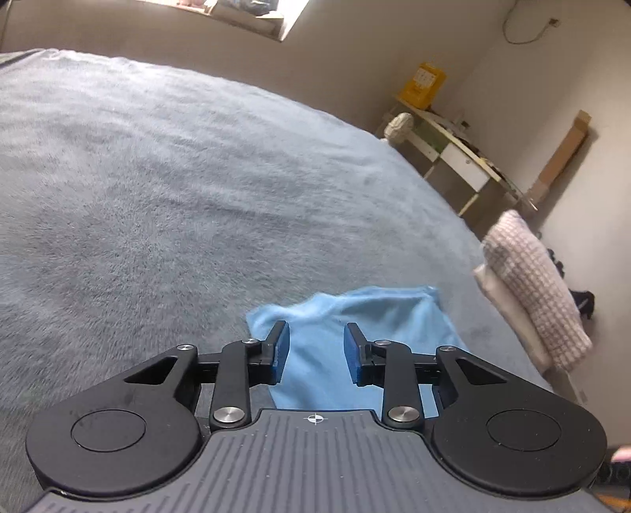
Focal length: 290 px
From the viewpoint of this photo, pixel (x=373, y=96) is 1.4 m away.
Relative to the camera, pixel (x=456, y=196) sits at a depth of 1.3 m.
Of pixel (x=482, y=163) and pixel (x=485, y=68), the one sitting further away is pixel (x=485, y=68).
In terms of distance to the camera, between pixel (x=188, y=171) and pixel (x=232, y=329) the larger belongs to pixel (x=188, y=171).
The camera sees pixel (x=401, y=109) at a depth of 1.5 m.
Measured point to point, pixel (x=482, y=163) and pixel (x=232, y=329) are 1.3 m apart.
